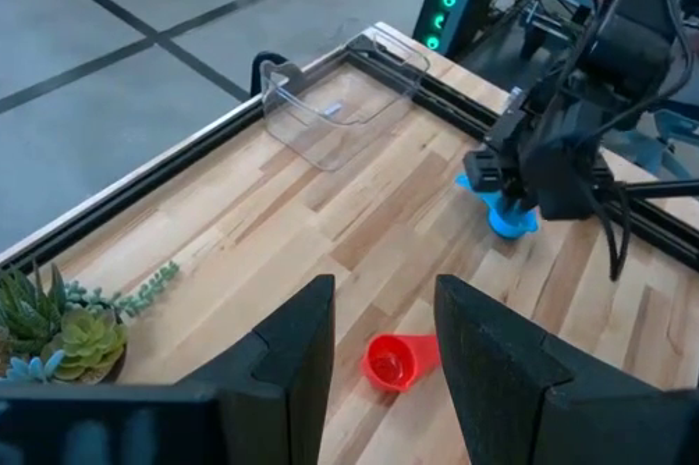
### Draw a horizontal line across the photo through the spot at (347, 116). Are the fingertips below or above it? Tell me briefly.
In the photo, the fingertips are below the spot at (347, 116).

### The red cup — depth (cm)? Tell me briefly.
51.5 centimetres.

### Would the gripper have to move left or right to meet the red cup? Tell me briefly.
I'd say right.

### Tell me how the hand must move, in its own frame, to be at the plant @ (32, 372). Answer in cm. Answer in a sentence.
Go 26.1 centimetres to the left, 17.9 centimetres down and 19.1 centimetres forward.

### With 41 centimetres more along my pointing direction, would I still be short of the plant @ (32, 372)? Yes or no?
No.

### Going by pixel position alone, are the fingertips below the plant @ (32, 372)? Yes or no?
No.

